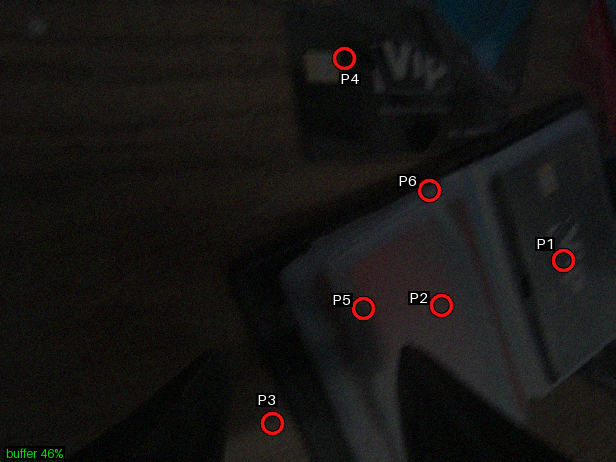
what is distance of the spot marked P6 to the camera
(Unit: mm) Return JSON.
{"estimate_mm": 119}

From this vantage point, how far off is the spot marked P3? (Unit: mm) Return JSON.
{"estimate_mm": 110}

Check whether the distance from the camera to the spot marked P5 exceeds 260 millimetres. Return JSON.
{"estimate": false}

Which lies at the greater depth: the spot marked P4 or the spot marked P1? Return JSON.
{"estimate": "spot marked P1"}

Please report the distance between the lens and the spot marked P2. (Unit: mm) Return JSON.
{"estimate_mm": 116}

